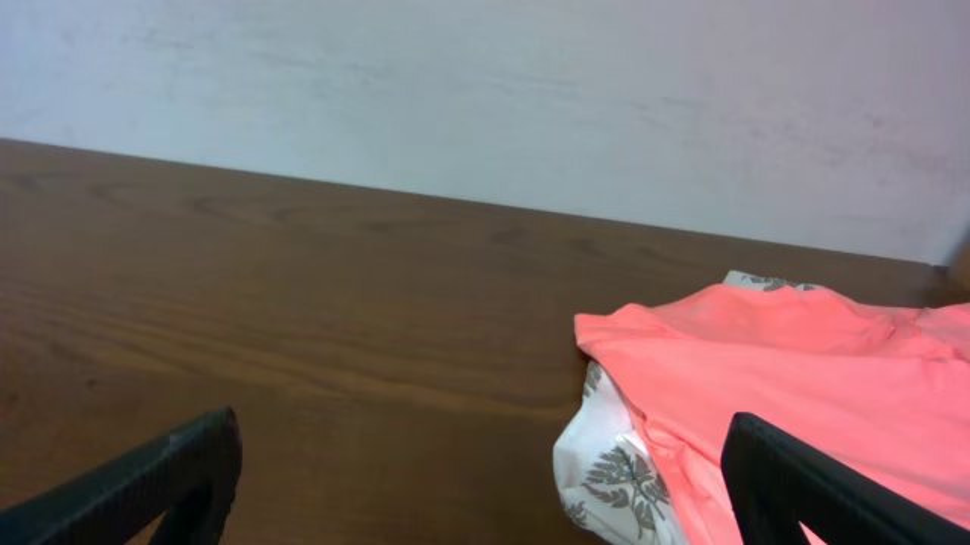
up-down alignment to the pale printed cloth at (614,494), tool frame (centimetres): down 14.3
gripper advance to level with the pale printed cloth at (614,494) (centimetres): 11.4
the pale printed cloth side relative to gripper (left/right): right
